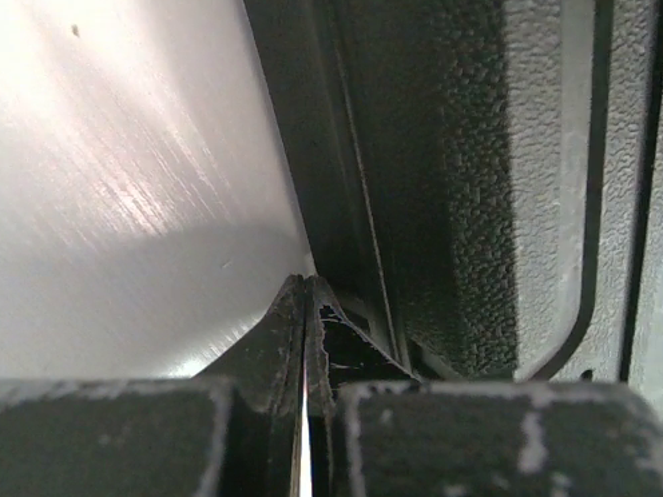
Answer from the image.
depth of pixel column 394, row 66 - 92 mm.
lens-to-pixel column 83, row 91 distance - 97 mm.
pixel column 111, row 372 observed depth - 118 mm.
pixel column 360, row 202 depth estimate - 119 mm.
